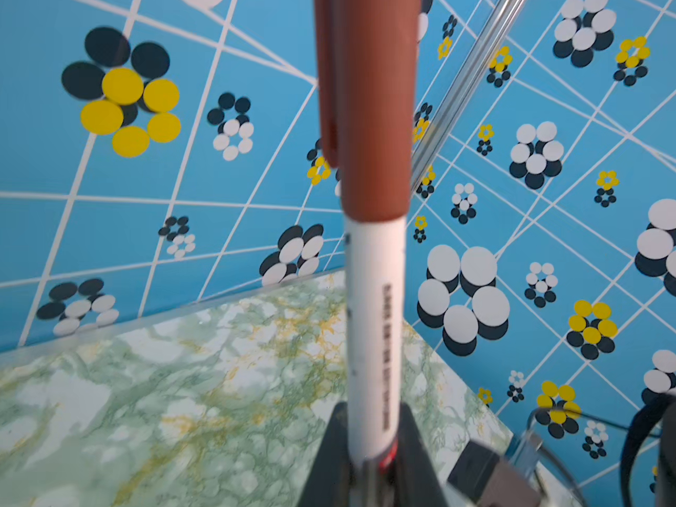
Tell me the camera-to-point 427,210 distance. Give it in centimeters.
79 cm
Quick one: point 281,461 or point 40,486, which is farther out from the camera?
point 281,461
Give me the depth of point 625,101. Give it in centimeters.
53 cm
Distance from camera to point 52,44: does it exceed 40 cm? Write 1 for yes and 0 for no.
0
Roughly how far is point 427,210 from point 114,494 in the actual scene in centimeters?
66 cm
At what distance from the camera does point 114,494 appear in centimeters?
36 cm
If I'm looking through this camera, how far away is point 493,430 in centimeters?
65 cm
